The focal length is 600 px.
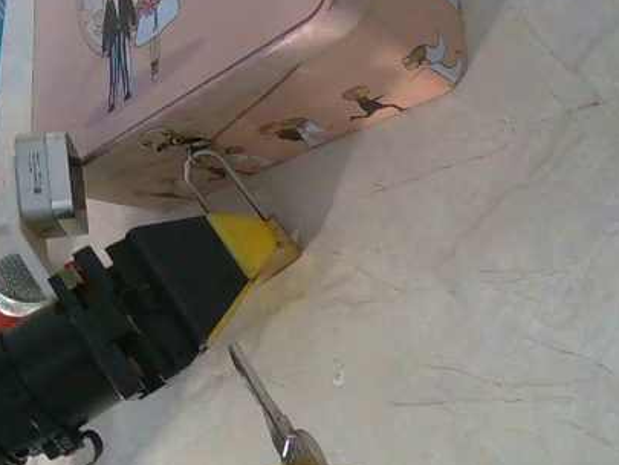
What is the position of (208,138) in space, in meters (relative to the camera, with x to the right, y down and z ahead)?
(-0.049, -0.045, 0.293)

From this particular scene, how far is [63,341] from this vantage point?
245 millimetres

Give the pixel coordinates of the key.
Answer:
[274, 407]

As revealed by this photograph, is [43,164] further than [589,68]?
Yes

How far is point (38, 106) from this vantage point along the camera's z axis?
1.167 ft

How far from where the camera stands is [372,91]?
26.1cm

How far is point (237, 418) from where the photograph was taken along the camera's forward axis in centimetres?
32.9

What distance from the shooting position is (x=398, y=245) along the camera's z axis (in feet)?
0.901

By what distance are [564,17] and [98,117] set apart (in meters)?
0.216

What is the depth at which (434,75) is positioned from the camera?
0.255 m

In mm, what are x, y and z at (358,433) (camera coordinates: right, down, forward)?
(23, 94, 273)

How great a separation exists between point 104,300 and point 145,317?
1.9 centimetres

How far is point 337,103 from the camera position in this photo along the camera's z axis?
26.9 centimetres

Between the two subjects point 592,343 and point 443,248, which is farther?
point 443,248

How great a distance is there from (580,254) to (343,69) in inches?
4.48

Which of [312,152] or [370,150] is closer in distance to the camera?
[370,150]

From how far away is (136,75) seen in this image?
0.285m

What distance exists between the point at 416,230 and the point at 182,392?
0.619 ft
